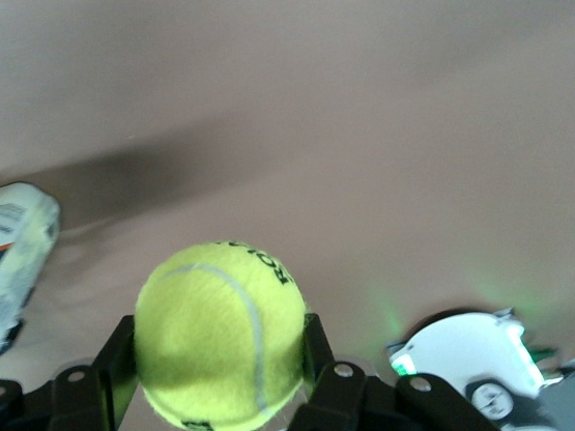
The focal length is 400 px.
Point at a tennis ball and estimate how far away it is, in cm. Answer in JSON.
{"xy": [220, 316], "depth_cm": 12.2}
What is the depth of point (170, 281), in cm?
13.4
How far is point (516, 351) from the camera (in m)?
0.546
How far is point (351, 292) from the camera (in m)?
0.518
